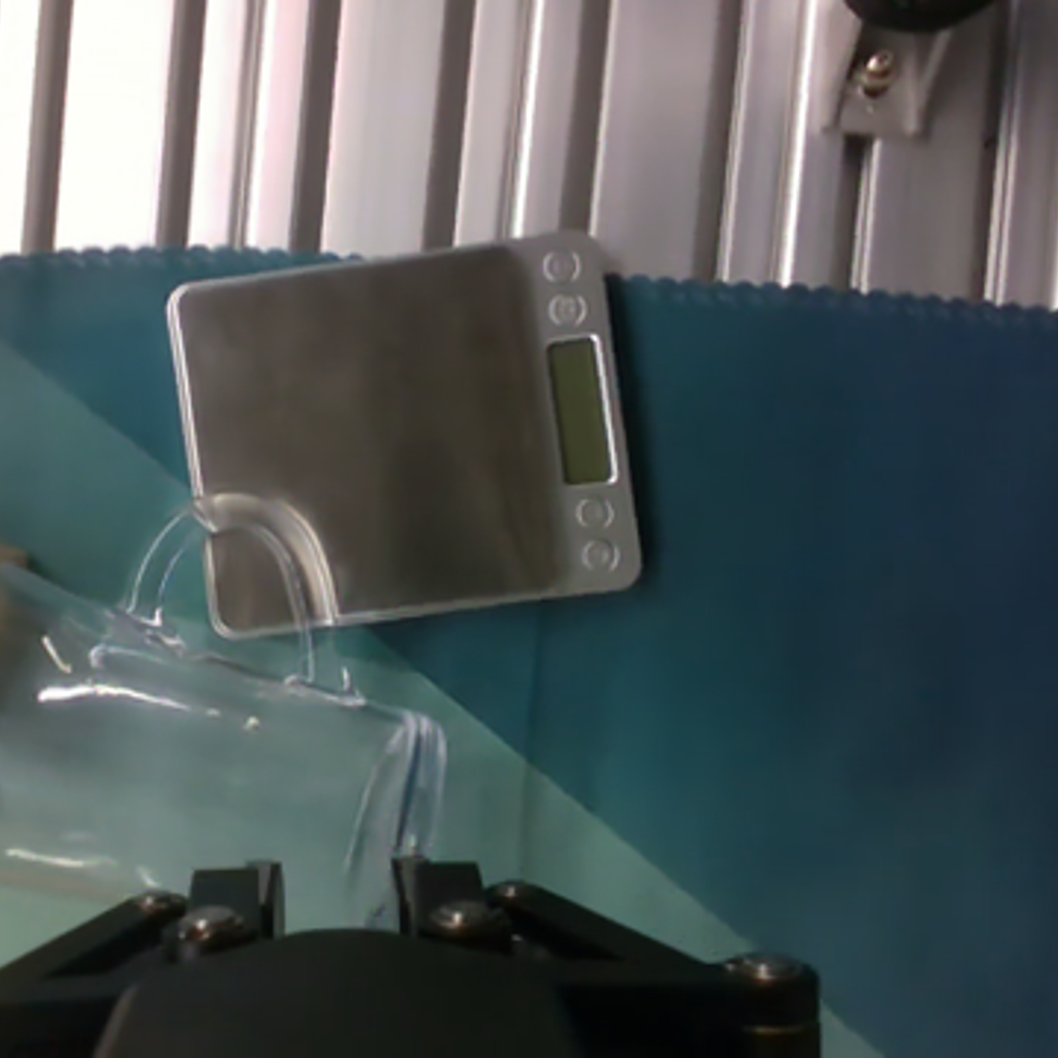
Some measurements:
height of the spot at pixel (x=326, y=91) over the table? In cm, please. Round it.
roughly 0 centimeters
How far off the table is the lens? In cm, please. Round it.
roughly 40 centimeters
